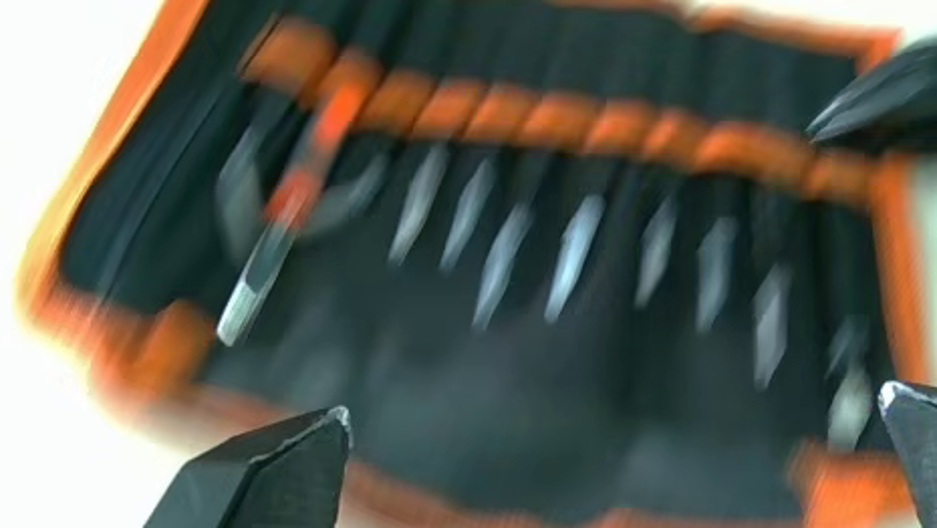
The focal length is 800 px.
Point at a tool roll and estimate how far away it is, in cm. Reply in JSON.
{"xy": [508, 214], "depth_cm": 20.2}
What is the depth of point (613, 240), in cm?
19.8
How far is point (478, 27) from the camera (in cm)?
24.2
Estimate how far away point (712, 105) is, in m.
0.228
